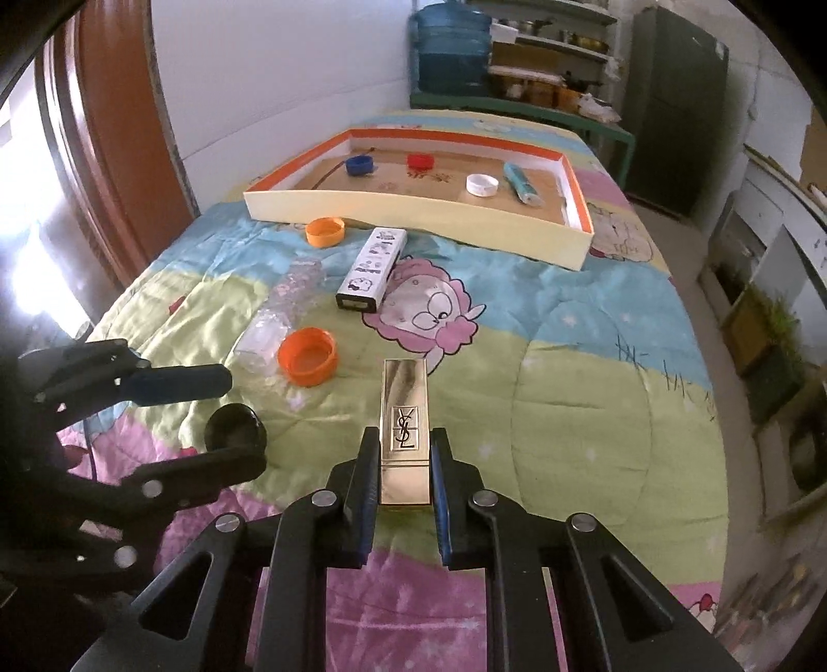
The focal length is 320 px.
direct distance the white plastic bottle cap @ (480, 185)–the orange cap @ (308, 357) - 23 cm
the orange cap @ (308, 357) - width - 3 cm
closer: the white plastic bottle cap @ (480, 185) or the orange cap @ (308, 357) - the orange cap
